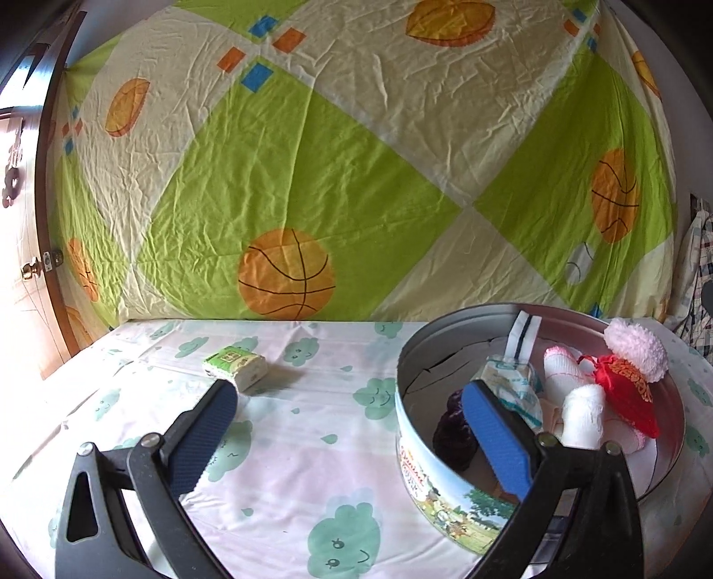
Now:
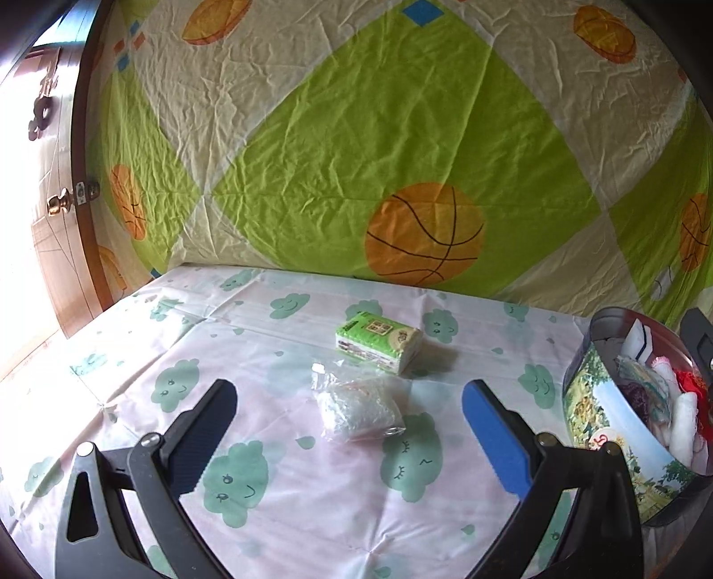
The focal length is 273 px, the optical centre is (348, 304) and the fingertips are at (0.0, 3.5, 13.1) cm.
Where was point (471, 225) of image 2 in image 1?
[316, 258]
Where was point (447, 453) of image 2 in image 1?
[253, 451]
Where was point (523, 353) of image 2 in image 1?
[375, 369]
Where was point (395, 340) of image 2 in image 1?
[236, 365]
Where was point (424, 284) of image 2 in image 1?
[301, 317]
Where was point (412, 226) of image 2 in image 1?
[269, 270]
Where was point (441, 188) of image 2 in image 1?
[282, 232]
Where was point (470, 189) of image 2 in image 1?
[307, 227]
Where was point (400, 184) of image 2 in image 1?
[252, 237]
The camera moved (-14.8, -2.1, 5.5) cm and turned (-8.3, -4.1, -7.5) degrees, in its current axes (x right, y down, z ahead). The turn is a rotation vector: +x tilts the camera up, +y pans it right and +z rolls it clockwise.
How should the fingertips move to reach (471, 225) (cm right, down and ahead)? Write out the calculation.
In image 1: (316, 258)
Lens distortion: too large to triangulate
Depth ≈ 28.9 cm
Right of the camera ≈ 14.5 cm
Down from the camera ≈ -9.3 cm
Offset = (right, down, depth) − fingertips = (14.5, -9.3, 28.9) − (0.0, 3.5, 13.1) = (14.5, -12.8, 15.8) cm
Between the fingers? no
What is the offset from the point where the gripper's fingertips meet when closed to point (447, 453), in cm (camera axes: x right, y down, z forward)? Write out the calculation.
In image 1: (253, 451)
Lens distortion: too large to triangulate
Depth ≈ 16.2 cm
Right of the camera ≈ 6.9 cm
Down from the camera ≈ 10.5 cm
Offset = (right, down, depth) − fingertips = (6.9, 10.5, 16.2) − (0.0, 3.5, 13.1) = (6.9, 7.0, 3.1) cm
Between the fingers? no
